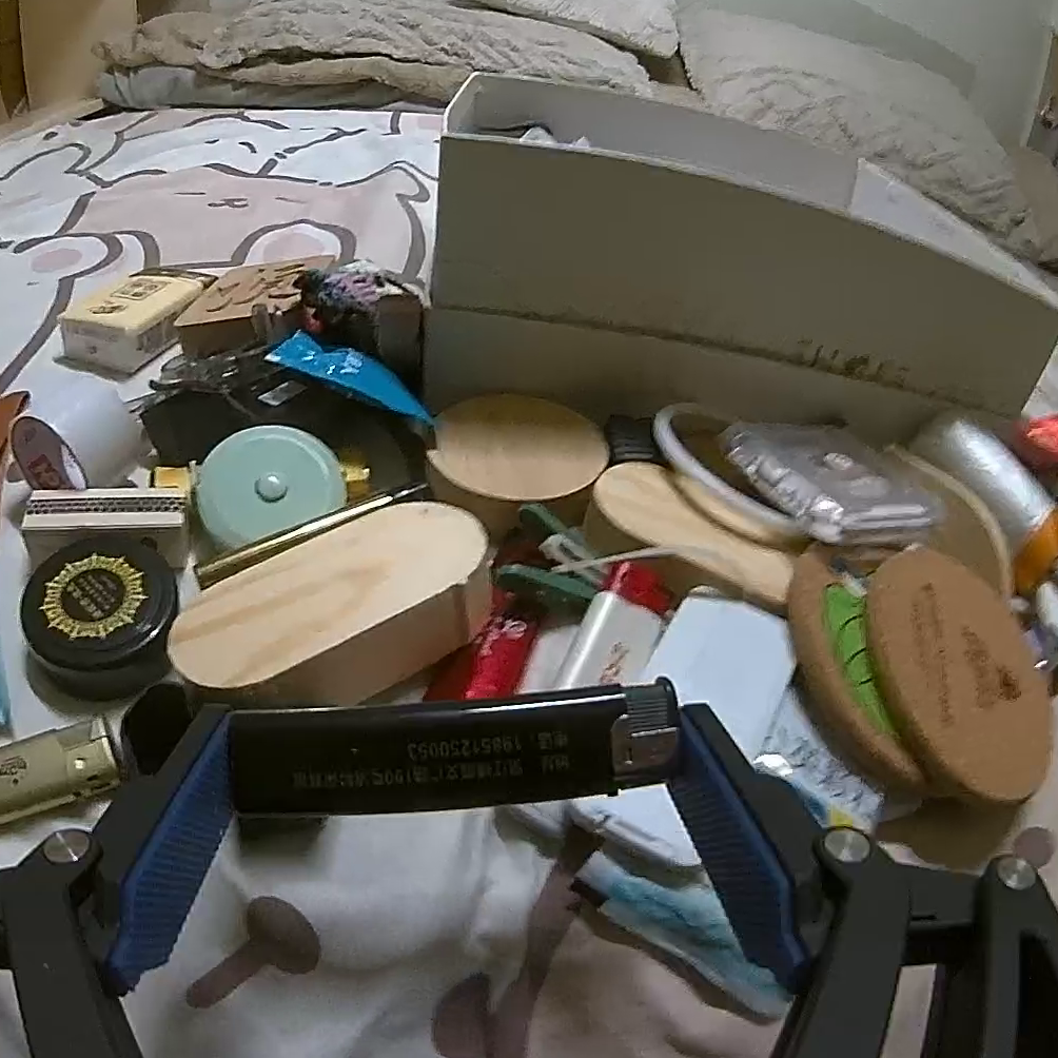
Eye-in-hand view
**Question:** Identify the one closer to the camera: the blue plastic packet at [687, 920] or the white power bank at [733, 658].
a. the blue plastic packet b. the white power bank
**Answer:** a.

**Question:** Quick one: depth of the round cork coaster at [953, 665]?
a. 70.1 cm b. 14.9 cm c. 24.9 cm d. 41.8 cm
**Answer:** b.

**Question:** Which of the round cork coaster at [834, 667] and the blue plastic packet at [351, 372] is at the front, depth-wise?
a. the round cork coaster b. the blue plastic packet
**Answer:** a.

